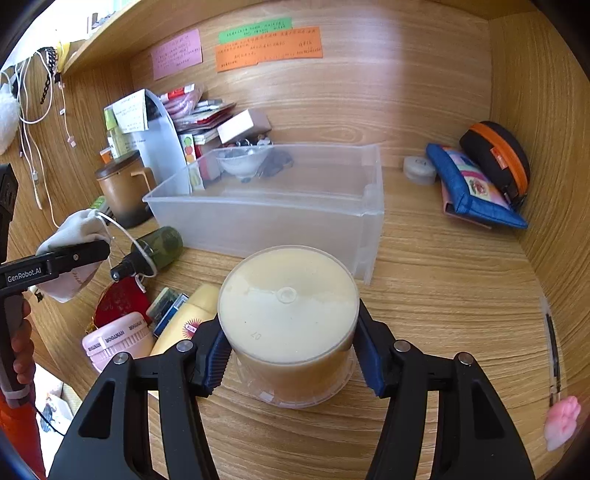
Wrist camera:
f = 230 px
Operator: what is distance between the surface at <268, 305> and the surface at <419, 164>
Report lengths in cm. No need to be exact. Leave out the unit.
Robot: 38
Operator: What distance separates the surface at <199, 108> from the surface at <398, 103>? Report lengths in cm. No need to be exact. Leave out the unit.
Robot: 36
Operator: Based on this photo, what's the distance between the surface at <336, 168> and the surface at <413, 105>? Report lengths in cm. No need to be exact. Leave out the unit.
Robot: 21
Operator: In this image, which is closer: the surface at <199, 108> or the surface at <336, 168>?
Robot: surface at <336, 168>
Operator: Is it the case that the surface at <268, 305> is closer to the camera than the surface at <398, 103>? (yes/no)
Robot: yes
